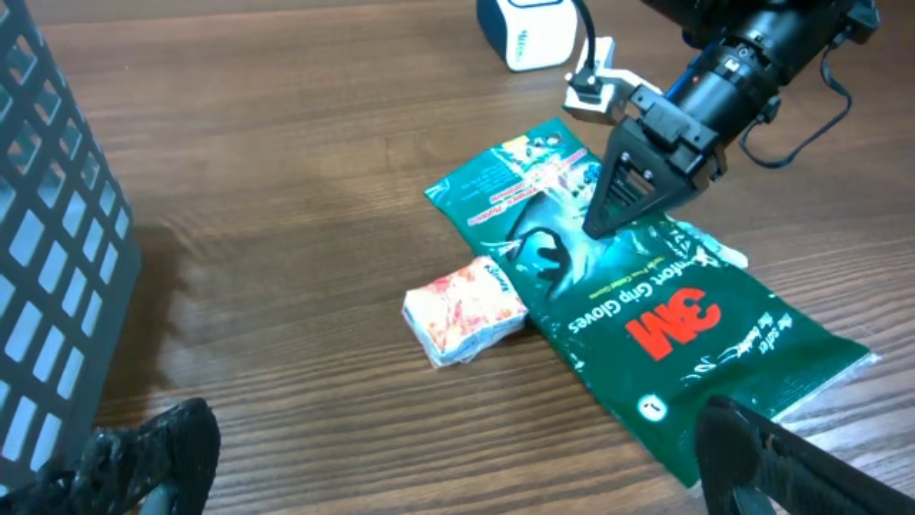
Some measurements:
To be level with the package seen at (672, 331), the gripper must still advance 19.4 centimeters.
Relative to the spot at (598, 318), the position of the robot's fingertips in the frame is lower.
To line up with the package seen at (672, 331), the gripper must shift right.
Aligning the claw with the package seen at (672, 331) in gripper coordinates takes 14.7 centimeters to the right and 11.3 centimeters down.
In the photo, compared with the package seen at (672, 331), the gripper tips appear lower.
